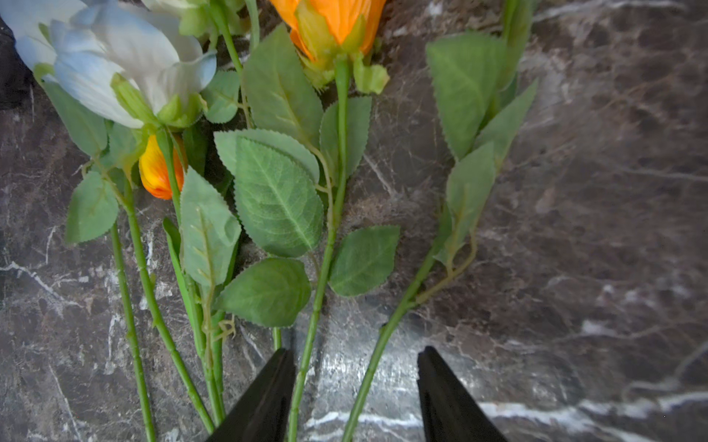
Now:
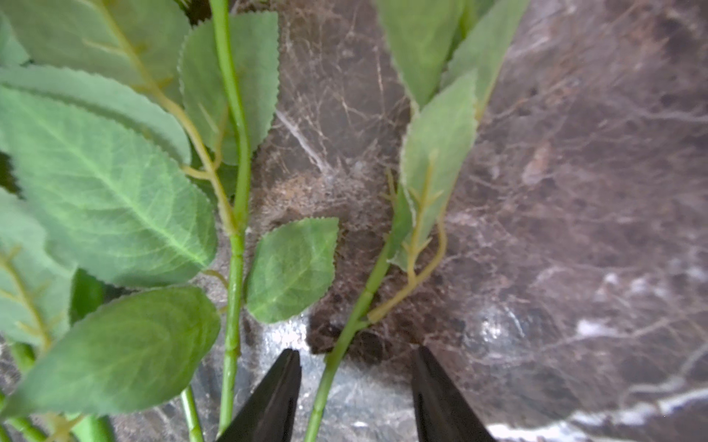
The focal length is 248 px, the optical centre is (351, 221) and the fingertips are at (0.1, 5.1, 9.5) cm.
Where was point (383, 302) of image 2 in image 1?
[427, 290]
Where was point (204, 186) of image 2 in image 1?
[323, 196]
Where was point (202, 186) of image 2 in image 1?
[321, 196]
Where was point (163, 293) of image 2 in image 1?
[286, 261]
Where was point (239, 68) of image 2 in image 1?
[347, 128]
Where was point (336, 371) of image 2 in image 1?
[387, 342]
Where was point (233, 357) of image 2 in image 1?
[315, 319]
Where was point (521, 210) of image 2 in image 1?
[534, 231]
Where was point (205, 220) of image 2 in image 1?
[318, 218]
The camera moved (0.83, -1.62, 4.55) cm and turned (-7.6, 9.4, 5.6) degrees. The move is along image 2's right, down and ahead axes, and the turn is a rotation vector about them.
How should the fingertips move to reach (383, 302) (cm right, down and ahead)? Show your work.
Same point in image 1: (427, 290)
Lens distortion: small
Without the rotation = (427, 290) rotated by (7.6, -9.4, -5.6) degrees = (387, 248)
Disparity in y = 248 - 302 = -54 px
Pixels from centre = 248 - 221 = 27 px
Depth = (focal length × move down - pixels from centre × move ahead) / disparity = (248 × (-1.62) - 27 × 4.55) / (-54) = (-401.76 - 122.85) / (-54) = -524.61 / (-54) = 9.7 cm
Right of the camera ≈ 1.3 cm
Down from the camera ≈ 3.0 cm
Offset = (right, down, depth) - fingertips = (1.3, 3.0, 9.7) - (0.1, 5.1, 9.5) = (1.2, -2.1, 0.2) cm
Between the fingers? maybe
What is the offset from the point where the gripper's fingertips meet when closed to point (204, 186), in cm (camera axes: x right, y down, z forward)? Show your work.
Same point in image 1: (323, 196)
Lens distortion: small
Without the rotation = (323, 196) rotated by (7.6, -9.4, -5.6) degrees = (275, 166)
Disparity in x = 275 - 204 = 71 px
Pixels from centre = 275 - 351 = -76 px
Depth = (focal length × move right - pixels from centre × move ahead) / disparity = (248 × 0.83 - (-76) × 4.55) / 71 = (205.84 - (-345.8)) / 71 = 551.64 / 71 = 7.8 cm
Right of the camera = (x - centre x) × depth / focal length = (204 - 351) × 7.8 / 248 = -4.6 cm
Down from the camera = (y - centre y) × depth / focal length = (186 - 221) × 7.8 / 248 = -1.1 cm
Offset = (right, down, depth) - fingertips = (-4.6, -1.1, 7.8) - (0.1, 5.1, 9.5) = (-4.7, -6.2, -1.7) cm
Between the fingers? no
